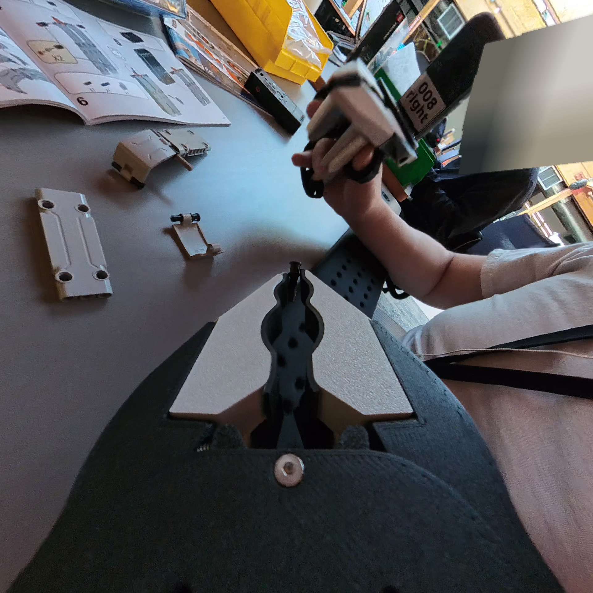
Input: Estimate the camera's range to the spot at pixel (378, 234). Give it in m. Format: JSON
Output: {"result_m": 0.349}
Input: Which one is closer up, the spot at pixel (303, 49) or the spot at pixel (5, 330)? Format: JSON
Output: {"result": "spot at pixel (5, 330)"}
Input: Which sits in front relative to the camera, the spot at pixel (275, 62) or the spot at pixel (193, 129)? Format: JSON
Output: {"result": "spot at pixel (193, 129)"}
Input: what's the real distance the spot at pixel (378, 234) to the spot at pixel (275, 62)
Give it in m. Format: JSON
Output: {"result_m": 0.418}
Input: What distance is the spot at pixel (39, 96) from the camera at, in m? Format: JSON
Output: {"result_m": 0.160}
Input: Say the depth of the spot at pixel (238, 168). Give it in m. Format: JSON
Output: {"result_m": 0.300}
